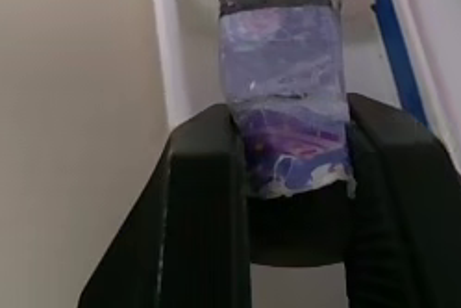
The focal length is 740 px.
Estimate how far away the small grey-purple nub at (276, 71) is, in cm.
9.1
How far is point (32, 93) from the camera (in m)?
0.14
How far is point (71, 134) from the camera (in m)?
0.13
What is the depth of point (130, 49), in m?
0.14
